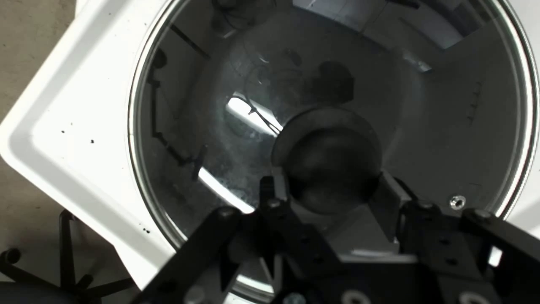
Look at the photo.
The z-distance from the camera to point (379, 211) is 6.1 inches.
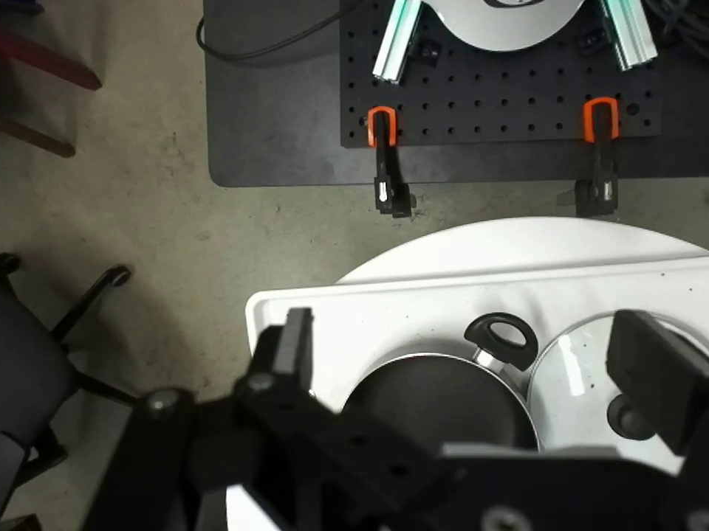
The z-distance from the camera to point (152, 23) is 70.6 inches.
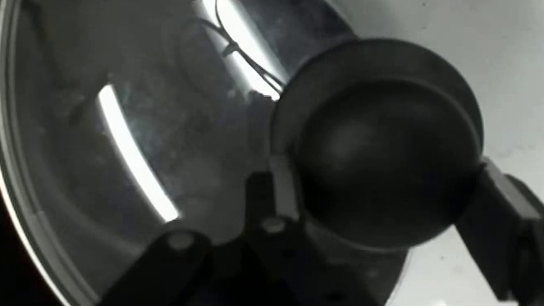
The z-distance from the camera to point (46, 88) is 8.5 inches.
